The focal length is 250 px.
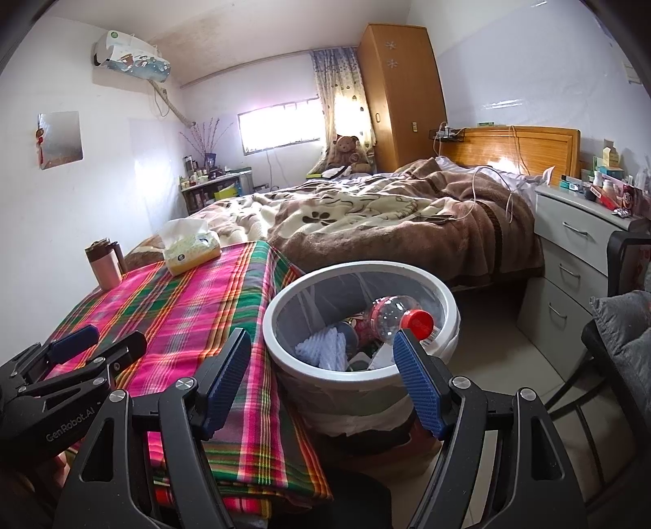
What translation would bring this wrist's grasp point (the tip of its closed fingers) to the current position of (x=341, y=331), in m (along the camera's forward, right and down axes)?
(0.217, 0.031, 0.050)

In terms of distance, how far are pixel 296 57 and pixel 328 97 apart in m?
0.686

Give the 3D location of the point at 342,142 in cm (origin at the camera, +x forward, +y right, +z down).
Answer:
(238.1, 24.9, -133.6)

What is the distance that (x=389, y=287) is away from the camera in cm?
38.0

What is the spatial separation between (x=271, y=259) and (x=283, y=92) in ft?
8.482

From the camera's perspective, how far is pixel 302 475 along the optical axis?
15.6cm

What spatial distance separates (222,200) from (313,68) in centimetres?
184.6

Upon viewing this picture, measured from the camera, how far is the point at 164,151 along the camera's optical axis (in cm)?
194.0

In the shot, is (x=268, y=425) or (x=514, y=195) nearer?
(x=268, y=425)

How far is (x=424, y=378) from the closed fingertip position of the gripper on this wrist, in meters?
0.063

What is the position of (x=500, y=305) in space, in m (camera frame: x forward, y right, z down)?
(0.897, 0.810, 0.158)

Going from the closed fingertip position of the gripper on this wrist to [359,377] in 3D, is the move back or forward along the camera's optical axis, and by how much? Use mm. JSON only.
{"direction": "forward", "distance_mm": 66}

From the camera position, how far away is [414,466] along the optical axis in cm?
35.6

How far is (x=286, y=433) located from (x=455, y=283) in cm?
67.4

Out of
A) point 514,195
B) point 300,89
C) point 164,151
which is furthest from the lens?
point 300,89

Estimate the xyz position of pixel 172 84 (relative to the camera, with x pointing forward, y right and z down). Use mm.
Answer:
(1856, -1639, -2072)

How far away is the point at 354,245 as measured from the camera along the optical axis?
2.202ft

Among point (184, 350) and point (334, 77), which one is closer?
point (184, 350)

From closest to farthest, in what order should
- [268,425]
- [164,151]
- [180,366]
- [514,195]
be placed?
[268,425]
[180,366]
[514,195]
[164,151]

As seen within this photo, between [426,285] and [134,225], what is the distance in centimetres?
203.2

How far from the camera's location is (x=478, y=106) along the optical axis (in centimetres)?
120.3

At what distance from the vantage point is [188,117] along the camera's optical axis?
2.270m

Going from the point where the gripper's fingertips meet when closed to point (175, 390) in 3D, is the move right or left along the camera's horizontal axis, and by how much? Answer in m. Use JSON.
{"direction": "left", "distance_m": 0.048}

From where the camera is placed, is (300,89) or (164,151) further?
(300,89)

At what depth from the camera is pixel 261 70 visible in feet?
6.915

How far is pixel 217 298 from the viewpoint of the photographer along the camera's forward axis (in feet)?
1.205

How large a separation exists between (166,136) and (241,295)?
100.27 inches
